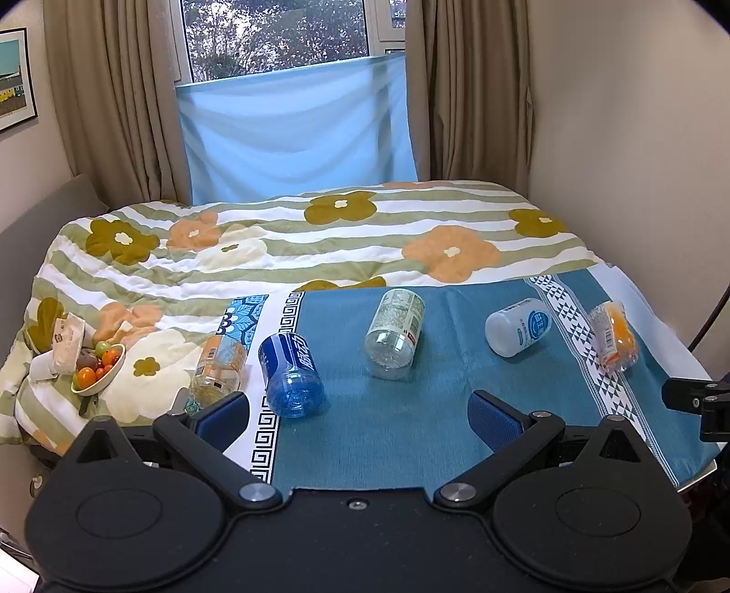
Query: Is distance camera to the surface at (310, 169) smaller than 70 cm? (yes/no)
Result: No.
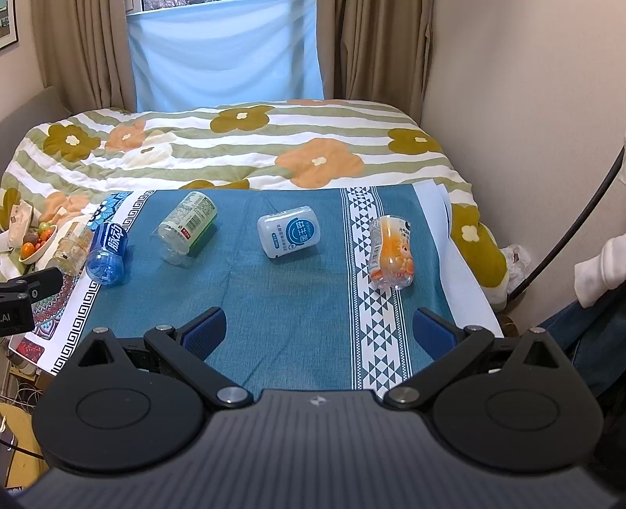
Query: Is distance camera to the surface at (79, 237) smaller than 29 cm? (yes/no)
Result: No.
